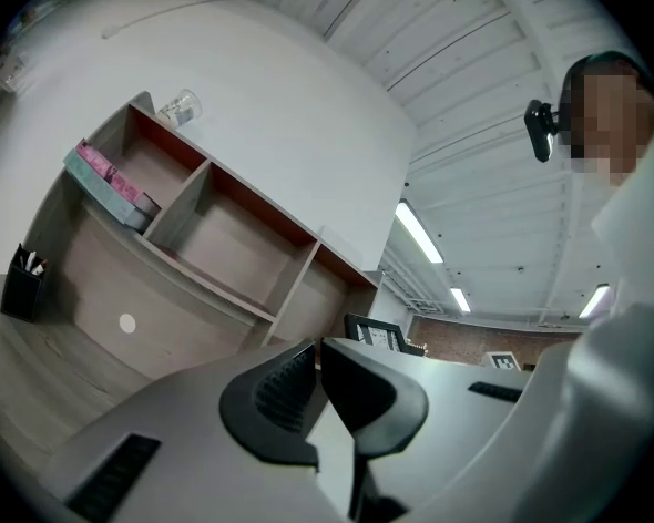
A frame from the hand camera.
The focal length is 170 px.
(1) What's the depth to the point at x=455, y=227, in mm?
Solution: 2059
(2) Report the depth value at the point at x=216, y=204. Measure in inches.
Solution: 14.9
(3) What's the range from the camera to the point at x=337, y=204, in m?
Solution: 0.594
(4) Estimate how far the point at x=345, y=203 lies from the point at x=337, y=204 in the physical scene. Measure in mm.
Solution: 40
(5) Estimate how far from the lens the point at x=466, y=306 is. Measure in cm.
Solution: 308.0
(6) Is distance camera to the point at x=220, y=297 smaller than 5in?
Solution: no
